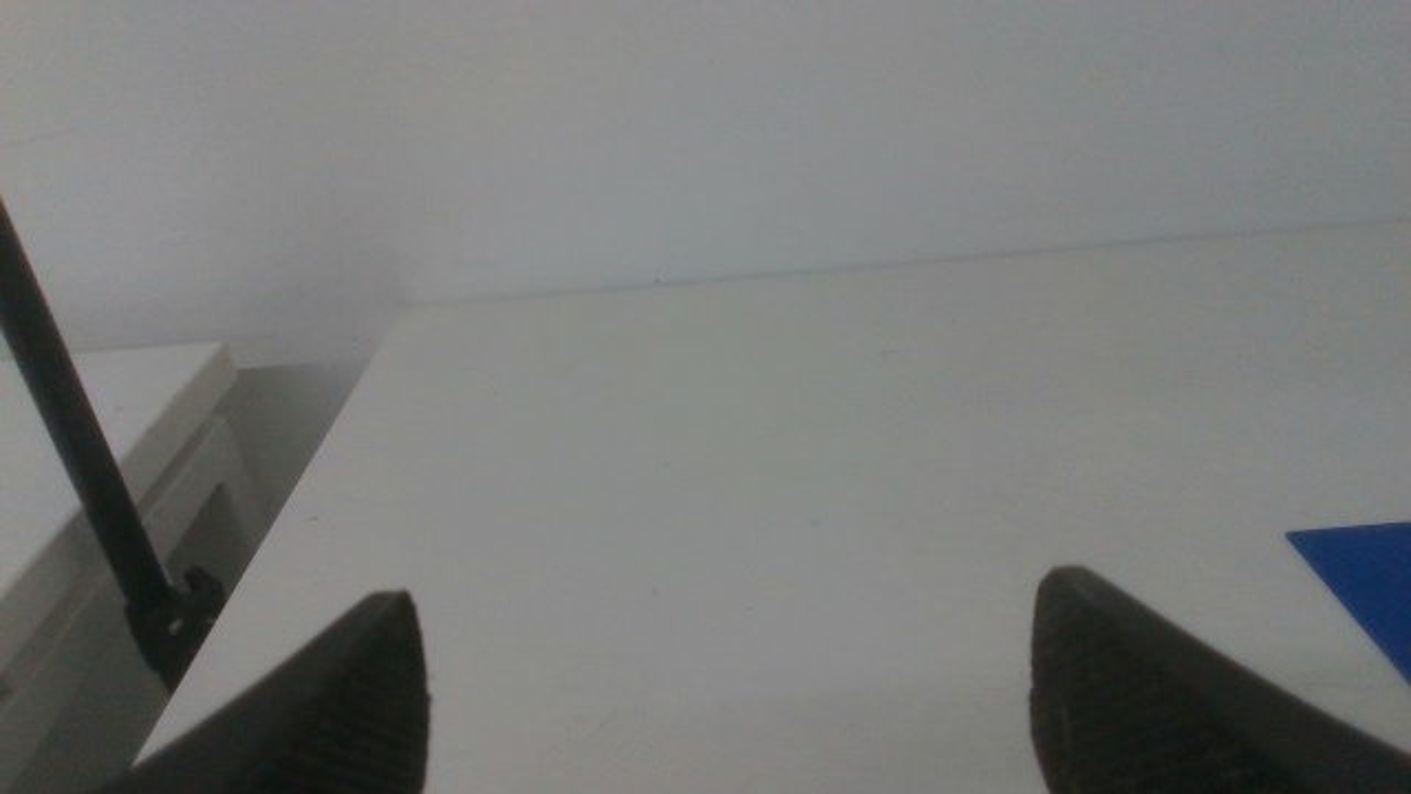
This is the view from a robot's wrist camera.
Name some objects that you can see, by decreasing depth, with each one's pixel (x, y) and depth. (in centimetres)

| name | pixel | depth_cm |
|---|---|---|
| white cabinet | [76, 693] | 45.0 |
| black metal pole | [31, 334] | 39.6 |

